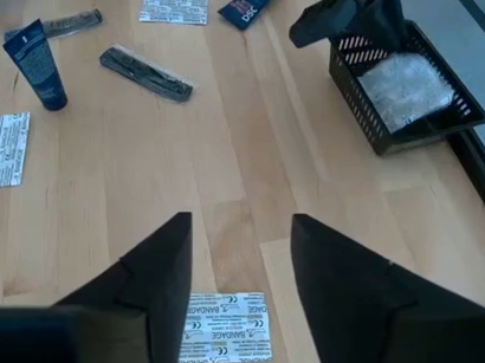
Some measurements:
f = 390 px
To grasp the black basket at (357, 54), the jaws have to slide right.
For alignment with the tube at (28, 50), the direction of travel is left.
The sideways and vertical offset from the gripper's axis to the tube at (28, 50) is 18.5 cm left and 3.0 cm up.
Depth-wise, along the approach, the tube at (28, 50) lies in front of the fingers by 28.8 cm.
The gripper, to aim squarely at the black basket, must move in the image up.
